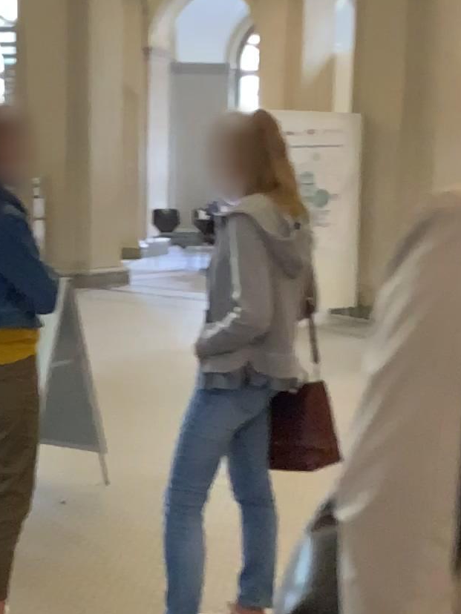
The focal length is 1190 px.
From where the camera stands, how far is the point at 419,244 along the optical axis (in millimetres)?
1296

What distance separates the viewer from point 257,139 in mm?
3376

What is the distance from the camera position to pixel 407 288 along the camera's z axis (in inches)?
50.6

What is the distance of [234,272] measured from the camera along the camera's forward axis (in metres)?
3.31

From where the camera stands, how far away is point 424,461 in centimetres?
119

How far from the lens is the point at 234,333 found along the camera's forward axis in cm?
337

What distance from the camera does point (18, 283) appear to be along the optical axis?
11.0ft
